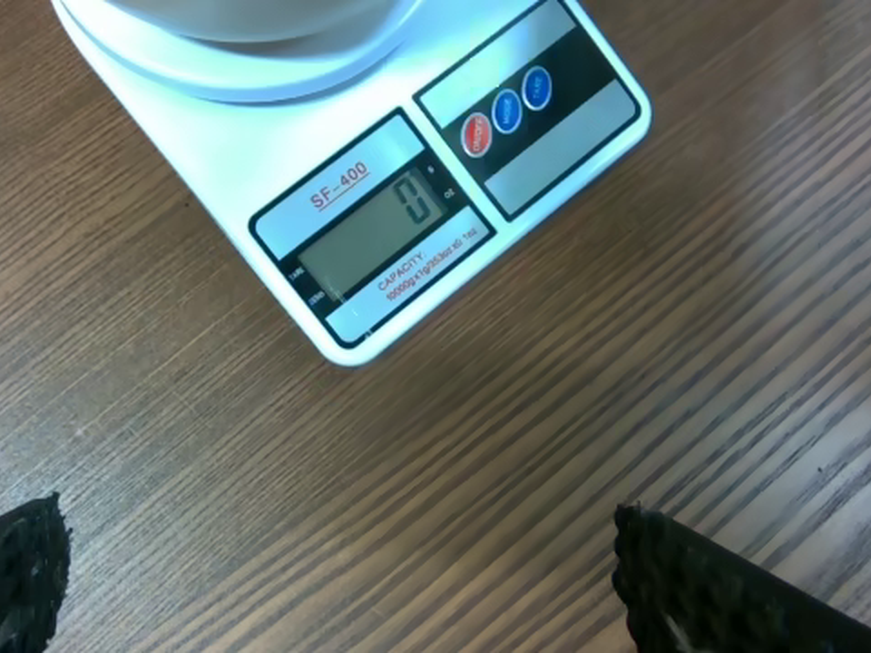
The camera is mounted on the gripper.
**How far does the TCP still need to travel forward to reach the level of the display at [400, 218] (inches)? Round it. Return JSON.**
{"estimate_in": 5}

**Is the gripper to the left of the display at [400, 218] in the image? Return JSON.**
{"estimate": true}

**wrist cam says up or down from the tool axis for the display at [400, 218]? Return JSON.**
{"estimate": "up"}

